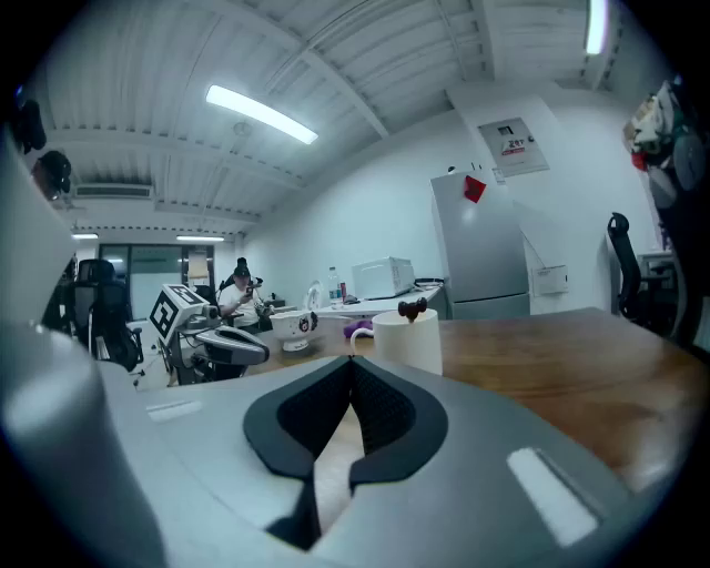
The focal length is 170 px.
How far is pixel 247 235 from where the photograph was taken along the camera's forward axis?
3.68m

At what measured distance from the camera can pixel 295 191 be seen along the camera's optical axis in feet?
8.22

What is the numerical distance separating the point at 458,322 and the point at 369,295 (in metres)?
0.67

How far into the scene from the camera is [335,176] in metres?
2.03

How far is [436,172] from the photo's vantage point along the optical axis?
4.179ft

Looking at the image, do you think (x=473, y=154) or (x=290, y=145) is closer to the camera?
(x=473, y=154)

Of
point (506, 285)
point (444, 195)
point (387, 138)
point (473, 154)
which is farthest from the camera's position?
point (387, 138)

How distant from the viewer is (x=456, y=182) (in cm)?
85.3

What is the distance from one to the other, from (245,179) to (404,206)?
2370 millimetres

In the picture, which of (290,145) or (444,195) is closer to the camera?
(444,195)

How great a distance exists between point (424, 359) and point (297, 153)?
8.282 feet

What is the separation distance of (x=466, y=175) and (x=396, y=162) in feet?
3.07

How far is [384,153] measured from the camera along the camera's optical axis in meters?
1.58

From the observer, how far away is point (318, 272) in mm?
2256

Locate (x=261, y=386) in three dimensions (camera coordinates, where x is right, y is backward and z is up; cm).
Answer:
(-4.0, -6.0, -4.6)

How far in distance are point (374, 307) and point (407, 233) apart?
1022 mm

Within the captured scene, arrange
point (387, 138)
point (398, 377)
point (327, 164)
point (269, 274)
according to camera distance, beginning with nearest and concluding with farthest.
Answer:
1. point (398, 377)
2. point (387, 138)
3. point (327, 164)
4. point (269, 274)

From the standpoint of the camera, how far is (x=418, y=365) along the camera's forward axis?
162mm

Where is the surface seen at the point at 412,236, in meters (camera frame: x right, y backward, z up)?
(0.531, -1.480, 0.407)

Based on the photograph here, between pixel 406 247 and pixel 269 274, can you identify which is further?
pixel 269 274

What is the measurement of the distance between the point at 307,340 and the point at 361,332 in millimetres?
298

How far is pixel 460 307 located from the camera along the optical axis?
891mm

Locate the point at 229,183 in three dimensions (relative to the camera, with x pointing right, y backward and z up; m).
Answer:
(-1.969, -2.057, 1.529)
